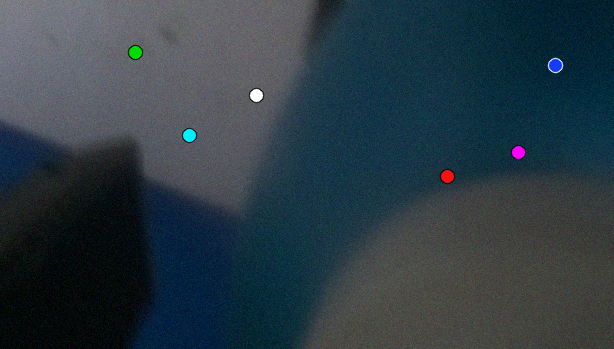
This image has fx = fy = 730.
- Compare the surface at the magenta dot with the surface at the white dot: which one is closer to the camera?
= surface at the magenta dot
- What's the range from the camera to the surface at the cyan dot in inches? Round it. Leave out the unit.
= 15
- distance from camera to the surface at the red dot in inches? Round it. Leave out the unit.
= 3
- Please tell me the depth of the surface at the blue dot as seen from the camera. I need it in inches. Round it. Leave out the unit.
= 3
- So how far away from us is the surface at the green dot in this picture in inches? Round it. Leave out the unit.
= 14
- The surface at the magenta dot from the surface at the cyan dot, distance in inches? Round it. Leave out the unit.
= 13
